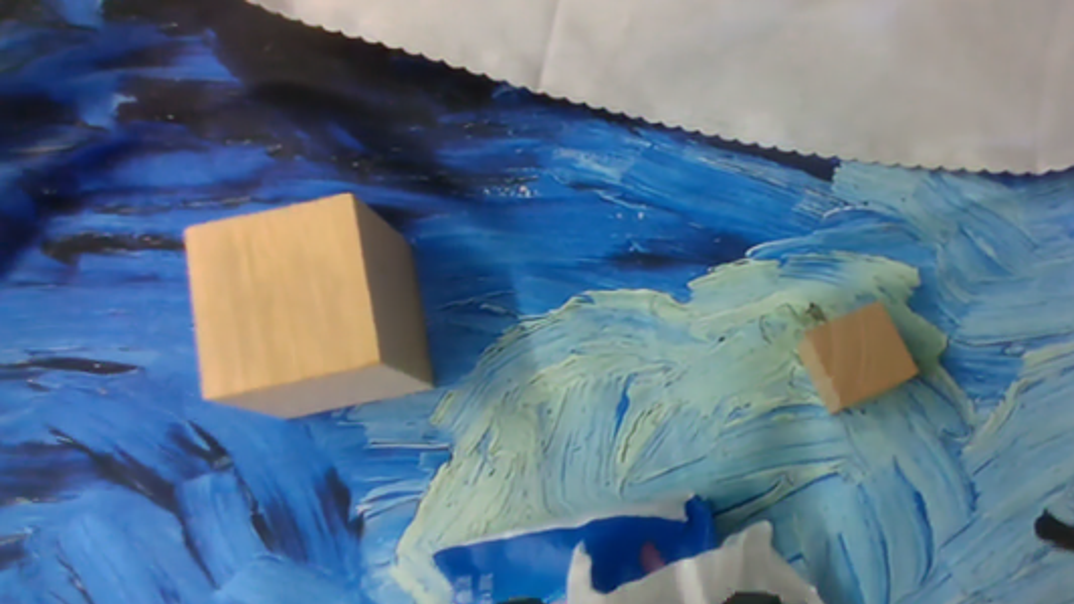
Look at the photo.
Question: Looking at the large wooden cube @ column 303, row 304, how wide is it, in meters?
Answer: approximately 0.078m

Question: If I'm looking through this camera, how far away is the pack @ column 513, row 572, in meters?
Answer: approximately 0.298m

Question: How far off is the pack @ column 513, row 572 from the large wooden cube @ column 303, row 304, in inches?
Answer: approximately 4.4in

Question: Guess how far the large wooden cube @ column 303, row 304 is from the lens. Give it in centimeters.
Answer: approximately 29.6cm

